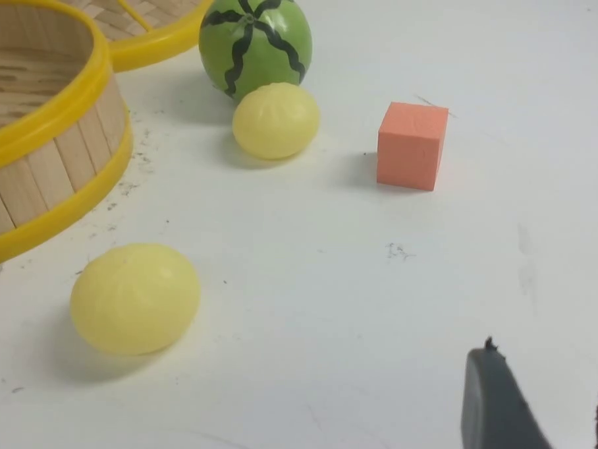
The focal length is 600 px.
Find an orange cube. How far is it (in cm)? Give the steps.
Position in the image: (413, 129)
Endpoints: (403, 186), (416, 104)
Apparent span = sqrt((416 - 403)^2 + (186 - 104)^2) = 83 px
Real span ≈ 4.6 cm
Depth = focal length * real span / apparent span = 600 * 4.6 / 83 = 33.3 cm
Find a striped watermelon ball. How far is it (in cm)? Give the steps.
Position in the image: (255, 40)
Endpoints: (199, 50), (311, 50)
Apparent span = 311 - 199 = 112 px
Real span ≈ 7.2 cm
Depth = focal length * real span / apparent span = 600 * 7.2 / 112 = 38.6 cm
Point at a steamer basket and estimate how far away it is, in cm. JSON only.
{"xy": [8, 140], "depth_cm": 28.6}
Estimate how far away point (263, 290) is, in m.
0.29
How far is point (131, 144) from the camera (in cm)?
38.3
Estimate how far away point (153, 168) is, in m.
0.37
